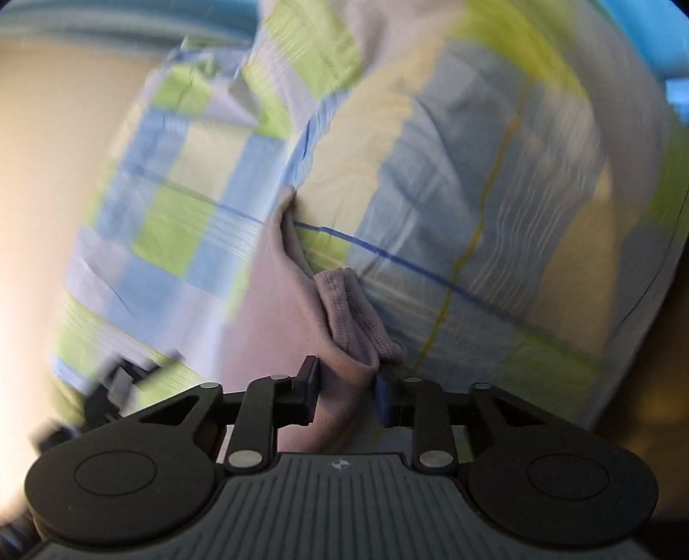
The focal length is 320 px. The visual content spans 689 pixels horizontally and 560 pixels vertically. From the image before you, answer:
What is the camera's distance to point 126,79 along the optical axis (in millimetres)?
769

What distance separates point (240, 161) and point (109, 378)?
1.710 feet

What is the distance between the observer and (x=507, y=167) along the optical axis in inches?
7.10

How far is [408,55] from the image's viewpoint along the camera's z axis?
232 mm

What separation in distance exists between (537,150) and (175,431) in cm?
24.5

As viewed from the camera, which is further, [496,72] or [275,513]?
[496,72]

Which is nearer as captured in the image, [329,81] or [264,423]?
[264,423]

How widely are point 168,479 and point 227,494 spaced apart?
0.040ft

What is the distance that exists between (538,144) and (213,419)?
0.791 feet

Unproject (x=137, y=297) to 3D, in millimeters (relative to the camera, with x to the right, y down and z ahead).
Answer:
(-464, 14, 630)

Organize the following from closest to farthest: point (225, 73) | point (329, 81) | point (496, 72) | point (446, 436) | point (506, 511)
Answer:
point (506, 511), point (446, 436), point (496, 72), point (329, 81), point (225, 73)

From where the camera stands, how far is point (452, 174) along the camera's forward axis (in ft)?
0.601

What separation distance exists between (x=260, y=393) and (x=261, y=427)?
18mm

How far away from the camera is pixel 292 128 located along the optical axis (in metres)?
0.566

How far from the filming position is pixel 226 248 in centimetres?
65.8

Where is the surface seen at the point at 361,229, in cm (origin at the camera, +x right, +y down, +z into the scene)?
(1.3, -4.0, 20.4)

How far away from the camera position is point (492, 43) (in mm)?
169

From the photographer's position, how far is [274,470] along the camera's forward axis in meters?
0.054

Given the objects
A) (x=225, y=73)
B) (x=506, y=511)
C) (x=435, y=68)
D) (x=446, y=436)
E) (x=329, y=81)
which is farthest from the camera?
(x=225, y=73)

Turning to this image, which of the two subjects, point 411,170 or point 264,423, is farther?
point 411,170

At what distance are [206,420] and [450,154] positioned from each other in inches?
7.65

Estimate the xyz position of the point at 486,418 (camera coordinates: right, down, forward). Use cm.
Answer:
(3.6, 3.2, 7.0)

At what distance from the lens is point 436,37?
0.202 m
